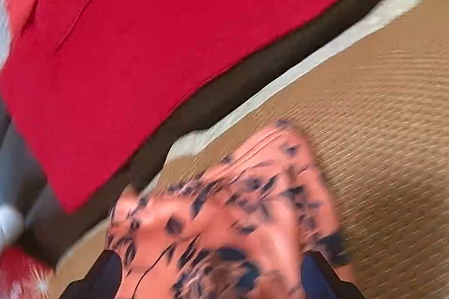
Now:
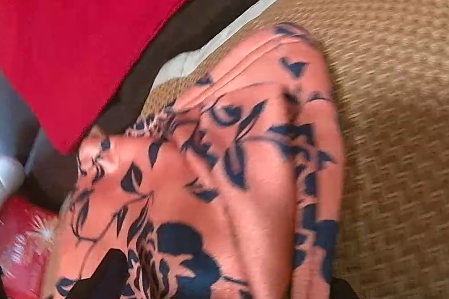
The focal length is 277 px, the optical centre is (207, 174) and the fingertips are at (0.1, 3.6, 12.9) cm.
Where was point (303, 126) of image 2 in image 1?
[300, 187]
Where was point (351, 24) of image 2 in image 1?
[328, 118]
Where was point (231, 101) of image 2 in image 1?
[252, 175]
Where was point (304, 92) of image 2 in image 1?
[298, 166]
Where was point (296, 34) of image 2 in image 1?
[290, 126]
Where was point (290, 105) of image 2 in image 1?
[291, 176]
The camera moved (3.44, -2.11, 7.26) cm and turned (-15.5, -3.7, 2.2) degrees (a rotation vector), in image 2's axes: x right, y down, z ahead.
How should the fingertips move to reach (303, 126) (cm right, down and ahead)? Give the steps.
Match in image 1: (300, 187)
Lens distortion: too large to triangulate
Depth ≈ 13.2 cm
Right of the camera ≈ 4.8 cm
Down from the camera ≈ -2.5 cm
From the fingertips = (right, down, depth) − fingertips = (4.8, -2.5, 13.2) − (0.1, 3.6, 12.9) = (4.7, -6.1, 0.3) cm
Between the fingers? no
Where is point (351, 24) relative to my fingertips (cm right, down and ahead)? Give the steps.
Match in image 1: (328, 118)
Lens distortion: too large to triangulate
Depth ≈ 17.3 cm
Right of the camera ≈ 11.3 cm
Down from the camera ≈ -11.8 cm
From the fingertips = (right, down, depth) − fingertips = (11.3, -11.8, 17.3) − (0.1, 3.6, 12.9) = (11.2, -15.4, 4.4) cm
Between the fingers? no
